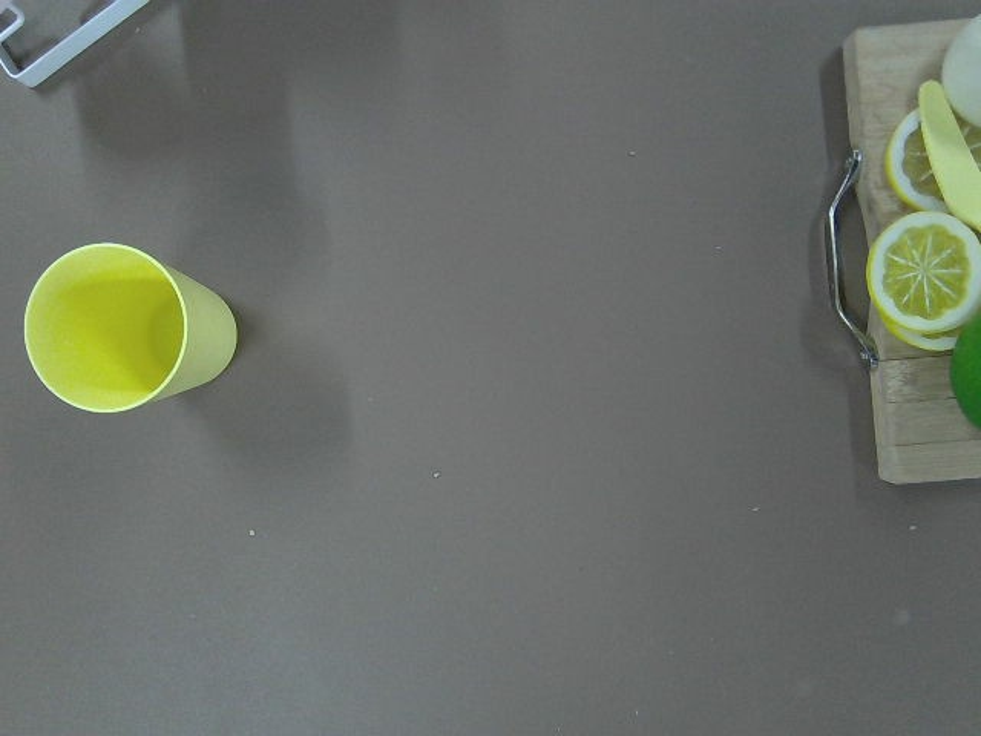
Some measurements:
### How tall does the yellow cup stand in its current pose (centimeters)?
About 8.2 cm

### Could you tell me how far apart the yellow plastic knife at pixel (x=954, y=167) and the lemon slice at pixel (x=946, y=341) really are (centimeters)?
About 8.8 cm

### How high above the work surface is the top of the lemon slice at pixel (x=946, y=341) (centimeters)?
About 2.8 cm

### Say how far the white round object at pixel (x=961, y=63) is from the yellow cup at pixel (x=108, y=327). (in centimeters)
About 44.7 cm

